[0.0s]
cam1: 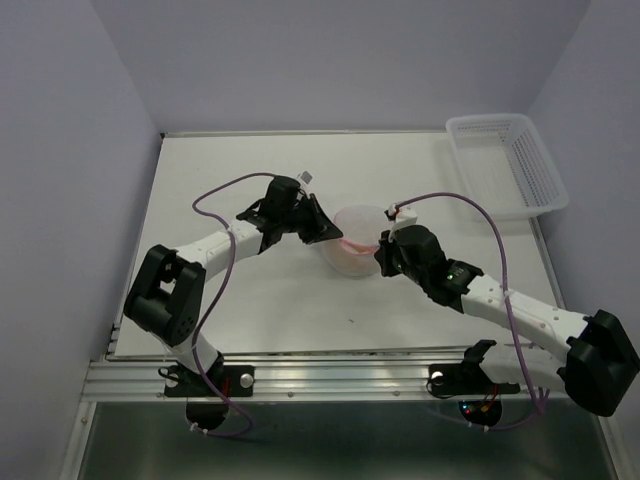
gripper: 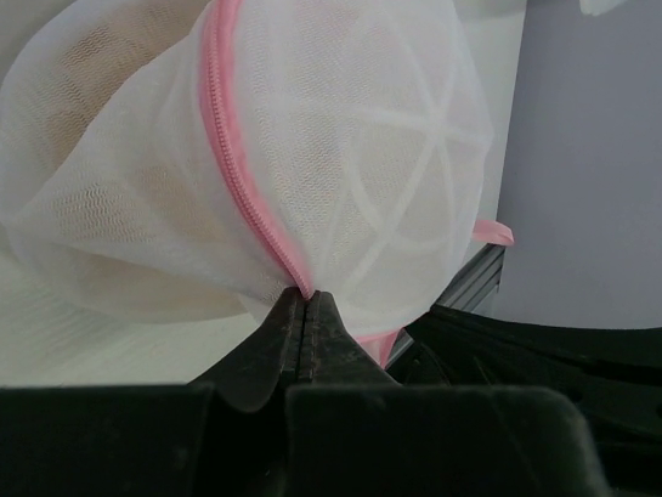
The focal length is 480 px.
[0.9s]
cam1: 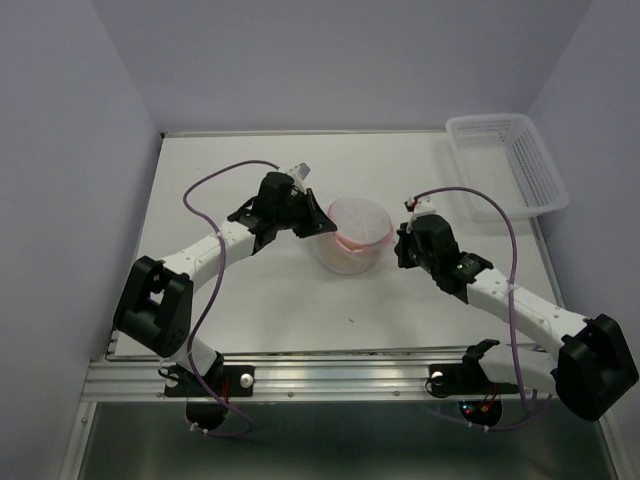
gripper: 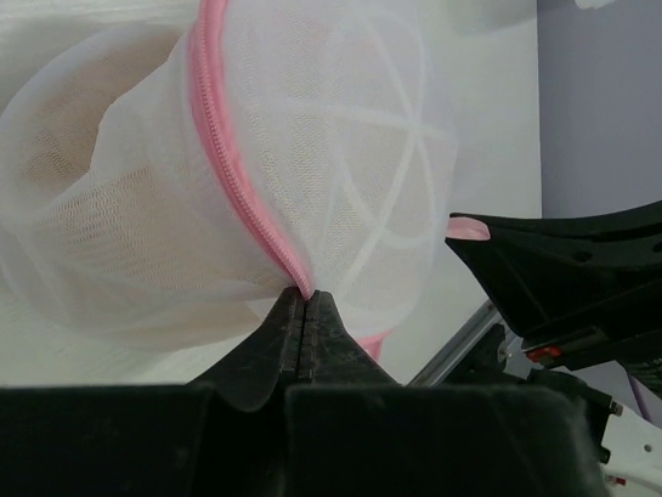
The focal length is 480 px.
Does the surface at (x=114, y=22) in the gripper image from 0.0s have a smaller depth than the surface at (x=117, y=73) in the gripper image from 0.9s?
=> Yes.
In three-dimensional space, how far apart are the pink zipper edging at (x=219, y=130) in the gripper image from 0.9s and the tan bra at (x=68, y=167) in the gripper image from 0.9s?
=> Approx. 4.8 inches.
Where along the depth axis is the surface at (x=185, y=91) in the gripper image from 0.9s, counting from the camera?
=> Approx. 5.1 inches.
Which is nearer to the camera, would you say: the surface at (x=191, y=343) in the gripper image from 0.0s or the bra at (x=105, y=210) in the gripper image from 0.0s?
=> The bra at (x=105, y=210) in the gripper image from 0.0s.
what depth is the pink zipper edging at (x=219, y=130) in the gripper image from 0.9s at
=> Approx. 4.7 inches.
